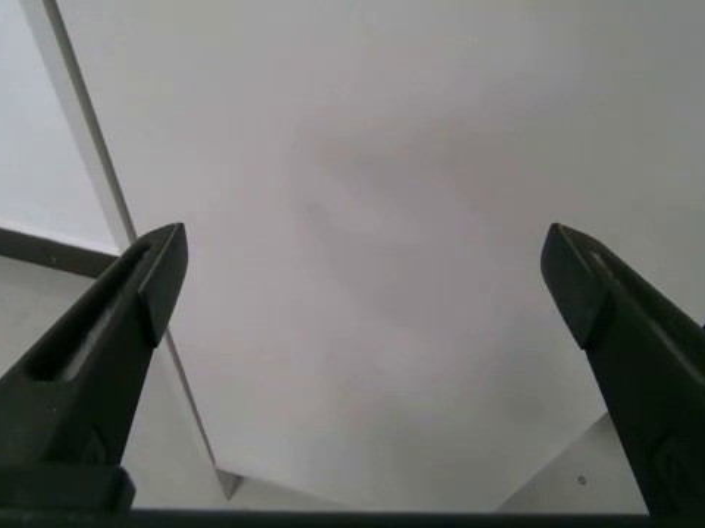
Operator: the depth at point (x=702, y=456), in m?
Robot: 0.073 meters
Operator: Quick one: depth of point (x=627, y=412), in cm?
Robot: 9.2 centimeters
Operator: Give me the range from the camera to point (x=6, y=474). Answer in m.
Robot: 0.058 meters
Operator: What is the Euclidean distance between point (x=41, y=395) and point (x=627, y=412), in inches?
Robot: 4.0 inches
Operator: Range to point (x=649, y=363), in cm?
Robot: 8.5 centimeters
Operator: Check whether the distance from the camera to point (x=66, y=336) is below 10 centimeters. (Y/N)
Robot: Y
